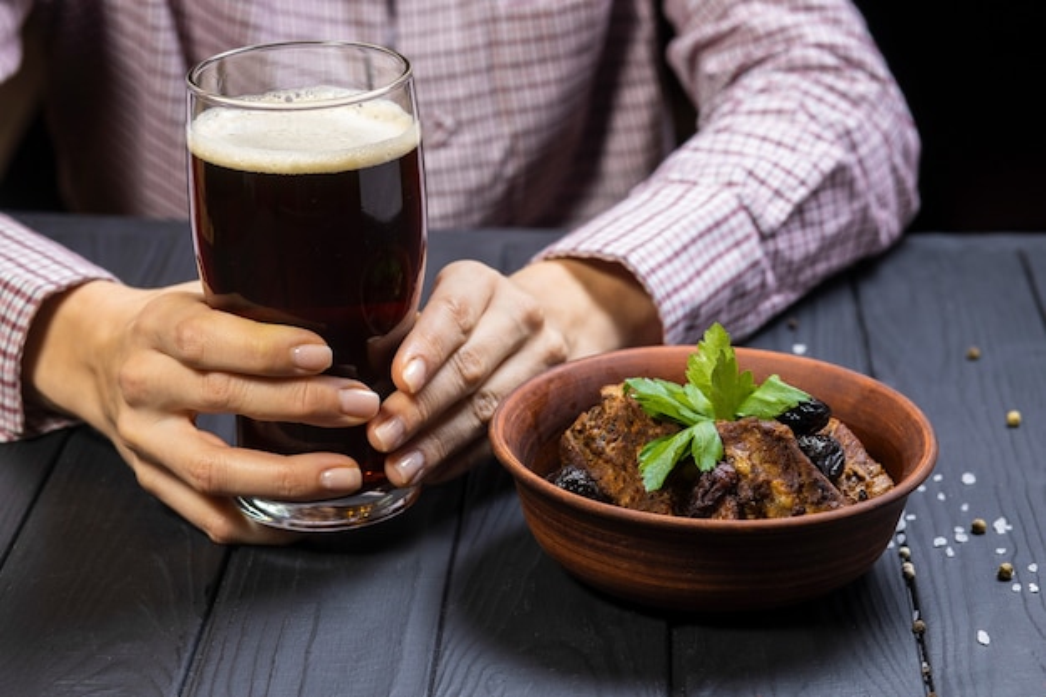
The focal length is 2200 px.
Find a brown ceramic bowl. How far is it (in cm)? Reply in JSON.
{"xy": [707, 544], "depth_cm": 69.3}
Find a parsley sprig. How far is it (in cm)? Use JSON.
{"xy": [704, 407], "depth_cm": 74.1}
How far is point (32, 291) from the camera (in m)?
0.89
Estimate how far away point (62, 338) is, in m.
0.88
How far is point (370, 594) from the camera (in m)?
0.76
